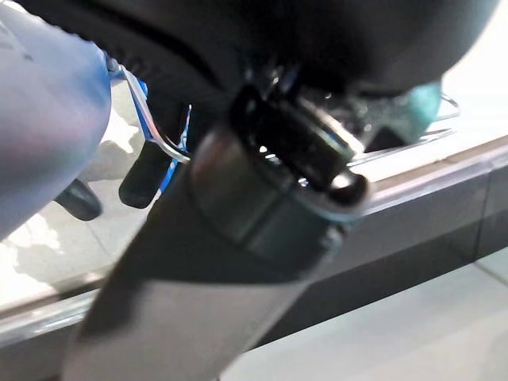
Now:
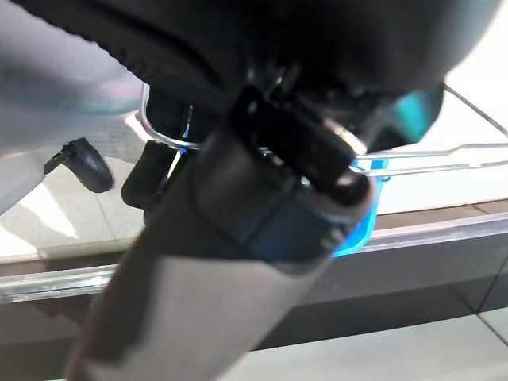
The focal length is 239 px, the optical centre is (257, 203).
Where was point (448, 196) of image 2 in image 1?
[417, 157]
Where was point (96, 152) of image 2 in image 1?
[79, 182]
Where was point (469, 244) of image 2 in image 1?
[444, 194]
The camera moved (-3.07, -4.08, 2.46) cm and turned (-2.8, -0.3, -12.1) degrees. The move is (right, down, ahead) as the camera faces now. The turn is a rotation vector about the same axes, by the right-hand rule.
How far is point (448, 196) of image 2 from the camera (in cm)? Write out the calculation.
In image 1: (417, 157)
Lens distortion: small
Without the rotation = (417, 157) rotated by (2.8, 0.3, 12.1) degrees = (427, 180)
Shift in x = 427 - 448 = -21 px
Pixels from centre = 427 - 257 = 170 px
Depth = (focal length * move right - pixels from centre * move ahead) / shift = (239 * (-3.07) - 170 * 2.46) / (-21) = (-733.73 - 418.2) / (-21) = -1151.93 / (-21) = 54.9 cm
